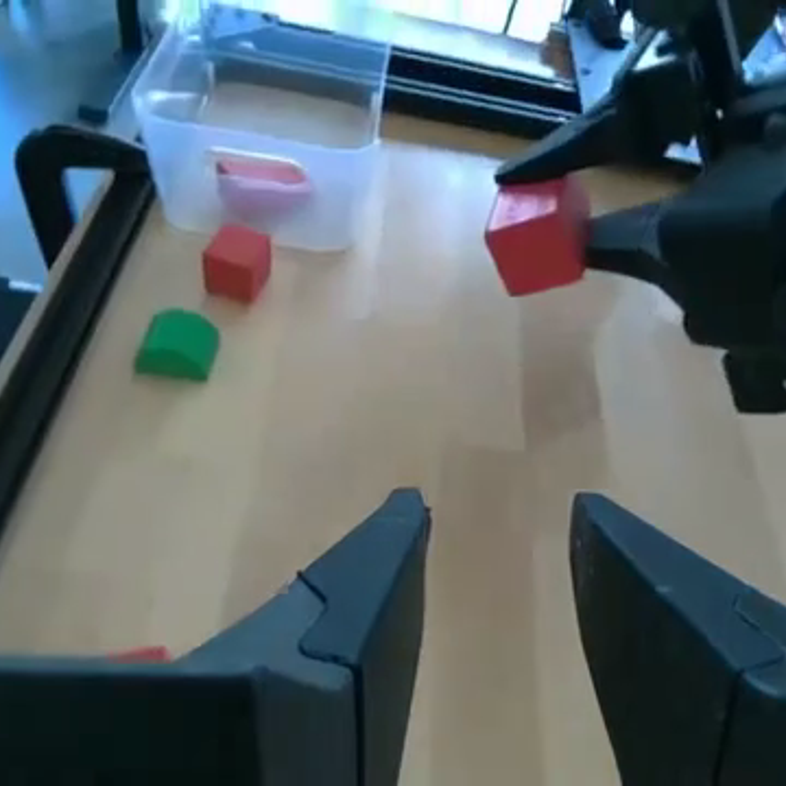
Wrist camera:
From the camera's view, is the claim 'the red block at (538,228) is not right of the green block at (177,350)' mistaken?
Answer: Yes
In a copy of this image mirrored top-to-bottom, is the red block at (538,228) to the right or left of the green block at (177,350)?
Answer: Right
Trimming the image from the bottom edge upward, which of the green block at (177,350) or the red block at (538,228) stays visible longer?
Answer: The red block
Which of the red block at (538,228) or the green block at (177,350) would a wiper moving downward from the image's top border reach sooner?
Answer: The red block
